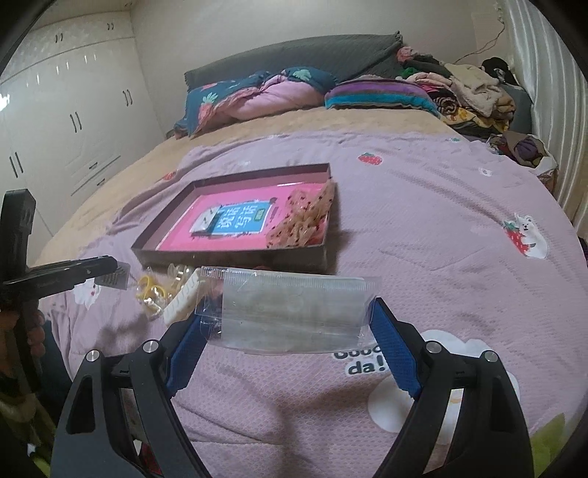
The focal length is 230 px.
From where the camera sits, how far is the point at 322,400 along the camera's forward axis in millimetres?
145

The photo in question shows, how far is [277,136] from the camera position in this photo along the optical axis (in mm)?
678

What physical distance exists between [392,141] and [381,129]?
0.170m

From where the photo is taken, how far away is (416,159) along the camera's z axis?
16.85 inches

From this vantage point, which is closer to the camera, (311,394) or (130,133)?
(311,394)

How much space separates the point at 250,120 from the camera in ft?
4.077

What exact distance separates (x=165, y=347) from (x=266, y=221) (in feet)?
0.917

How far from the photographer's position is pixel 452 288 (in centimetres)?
19.1

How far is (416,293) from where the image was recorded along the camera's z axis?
0.653 ft

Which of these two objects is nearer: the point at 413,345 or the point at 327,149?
the point at 413,345

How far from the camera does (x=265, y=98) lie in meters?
1.153

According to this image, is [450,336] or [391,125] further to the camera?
[391,125]

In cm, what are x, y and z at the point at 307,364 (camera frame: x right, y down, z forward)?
(1.3, 10.5, 17.2)

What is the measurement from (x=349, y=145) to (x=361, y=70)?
1605 millimetres

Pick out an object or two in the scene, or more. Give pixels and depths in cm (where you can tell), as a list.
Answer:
- long clear packet [294, 313]
- tray [235, 257]: 25.3 cm

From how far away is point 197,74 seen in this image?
68.63 inches

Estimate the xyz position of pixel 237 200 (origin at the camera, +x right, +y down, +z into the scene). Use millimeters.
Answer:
(-103, -77, 415)

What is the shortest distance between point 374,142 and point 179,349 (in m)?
0.623
